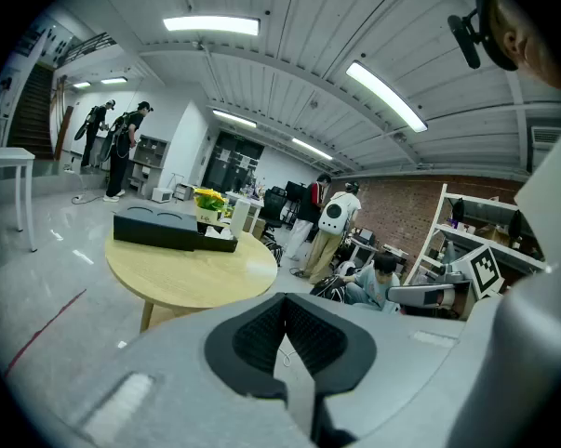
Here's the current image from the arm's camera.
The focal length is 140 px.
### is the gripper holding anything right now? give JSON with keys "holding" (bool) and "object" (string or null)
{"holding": false, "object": null}

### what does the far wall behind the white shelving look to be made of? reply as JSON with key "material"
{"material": "brick"}

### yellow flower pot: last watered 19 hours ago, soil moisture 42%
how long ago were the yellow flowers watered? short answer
19 hours ago

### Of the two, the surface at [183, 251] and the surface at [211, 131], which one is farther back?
The surface at [211, 131].

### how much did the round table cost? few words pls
can't tell from the photo

